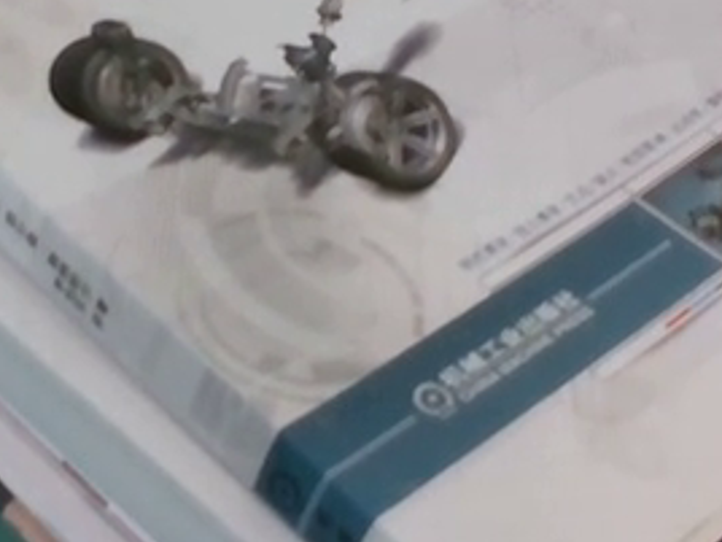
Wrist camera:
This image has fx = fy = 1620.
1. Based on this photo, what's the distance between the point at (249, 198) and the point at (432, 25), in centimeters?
7.0cm.
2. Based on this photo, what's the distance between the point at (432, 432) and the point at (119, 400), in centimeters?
5.4cm.
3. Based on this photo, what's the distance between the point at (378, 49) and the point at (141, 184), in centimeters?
6.8cm.
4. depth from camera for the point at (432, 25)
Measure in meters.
0.351m.
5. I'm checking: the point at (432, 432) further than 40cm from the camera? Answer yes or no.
No.
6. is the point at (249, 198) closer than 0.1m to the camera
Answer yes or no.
No.
